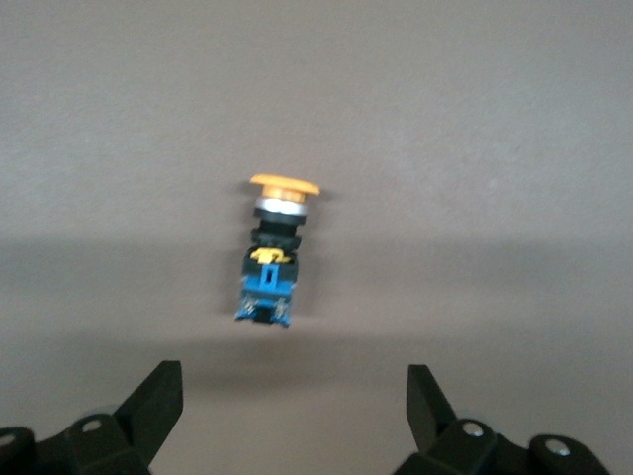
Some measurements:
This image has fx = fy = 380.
line length the button at [272, 252] to the spot at [184, 269]: 7 cm
the spot at [29, 343] observed depth: 23 cm
the button at [272, 252] depth from viewpoint: 20 cm
